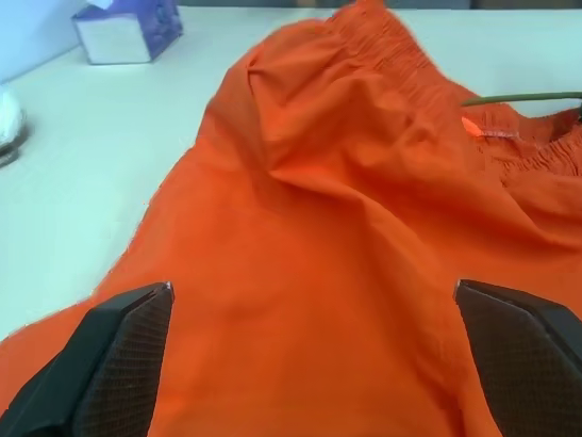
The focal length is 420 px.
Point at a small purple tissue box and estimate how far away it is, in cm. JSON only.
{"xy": [130, 32], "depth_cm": 54.5}
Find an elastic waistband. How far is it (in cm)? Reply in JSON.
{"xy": [565, 148], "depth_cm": 27.4}
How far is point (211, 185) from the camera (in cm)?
23.4
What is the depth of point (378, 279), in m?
0.19
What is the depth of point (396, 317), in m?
0.18
